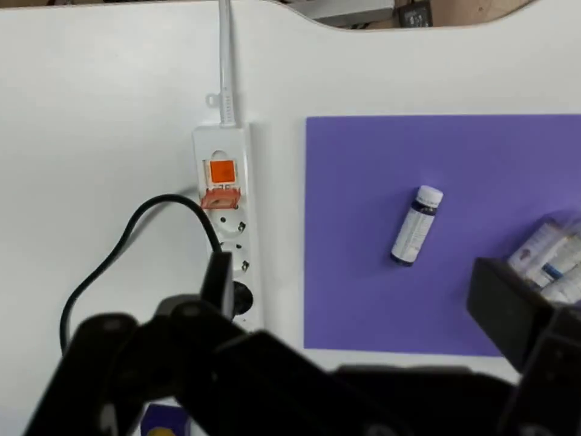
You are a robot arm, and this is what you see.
How far is the spot at (311,25) from where the picture was taken? Report lengths in centimetres. Answer in JSON. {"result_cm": 38.9}
how far is it the spot at (462,81) to the translucent red cover seen at (221,198)
Report lengths in centimetres. Answer in JSON. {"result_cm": 23.8}
At which pixel can you see the purple sheet, and how far away, in centimetres? Answer in JSON. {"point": [354, 181], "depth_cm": 43.3}
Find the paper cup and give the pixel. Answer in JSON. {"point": null}
